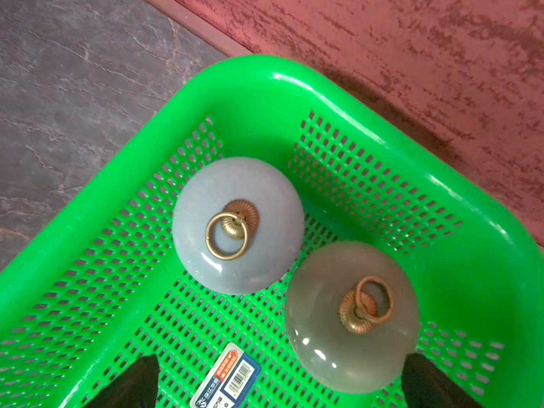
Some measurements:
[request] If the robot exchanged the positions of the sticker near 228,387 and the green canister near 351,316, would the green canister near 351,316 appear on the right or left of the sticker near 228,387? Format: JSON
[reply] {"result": "left"}
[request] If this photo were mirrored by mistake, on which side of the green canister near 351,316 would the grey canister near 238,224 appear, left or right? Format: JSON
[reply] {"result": "right"}
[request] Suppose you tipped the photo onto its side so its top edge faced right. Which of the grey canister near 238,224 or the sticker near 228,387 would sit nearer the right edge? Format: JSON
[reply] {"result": "the grey canister"}
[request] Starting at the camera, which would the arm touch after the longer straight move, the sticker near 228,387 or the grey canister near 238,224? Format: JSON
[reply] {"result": "the sticker"}
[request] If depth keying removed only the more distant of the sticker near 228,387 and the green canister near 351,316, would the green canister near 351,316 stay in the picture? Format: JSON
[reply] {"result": "yes"}
